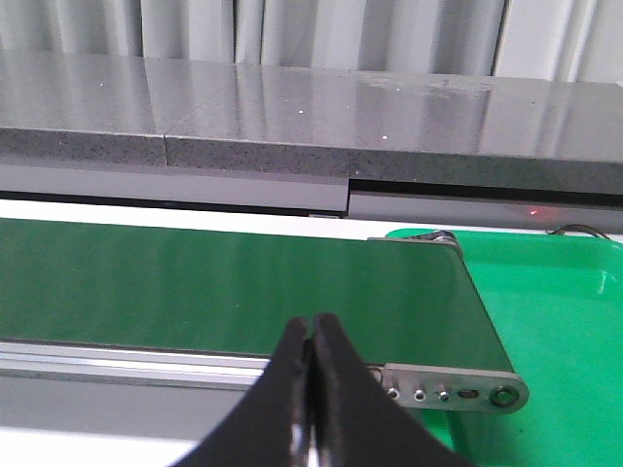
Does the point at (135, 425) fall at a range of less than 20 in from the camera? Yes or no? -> Yes
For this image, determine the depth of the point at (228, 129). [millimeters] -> It's 597 mm away.
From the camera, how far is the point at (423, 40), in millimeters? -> Roughly 1067 mm from the viewpoint.
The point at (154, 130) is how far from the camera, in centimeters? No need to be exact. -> About 58 cm.
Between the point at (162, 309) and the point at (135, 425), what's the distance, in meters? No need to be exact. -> Estimated: 0.08 m.
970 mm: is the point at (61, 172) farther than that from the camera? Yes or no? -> No
